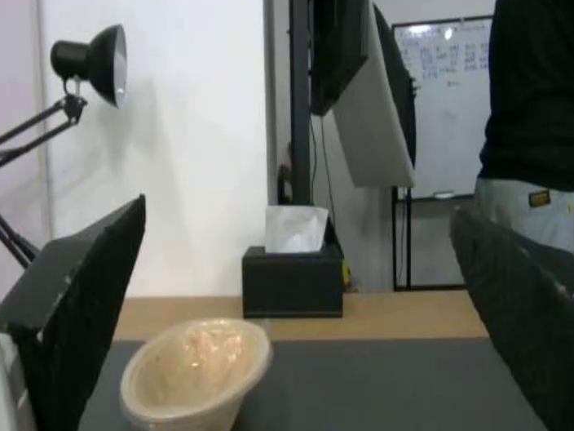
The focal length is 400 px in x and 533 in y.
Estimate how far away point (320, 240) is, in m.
0.828
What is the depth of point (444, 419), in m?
0.442
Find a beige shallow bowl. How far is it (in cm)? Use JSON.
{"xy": [186, 382], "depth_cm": 48.8}
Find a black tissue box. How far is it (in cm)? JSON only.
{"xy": [284, 284], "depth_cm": 78.1}
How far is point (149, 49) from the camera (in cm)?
92.3
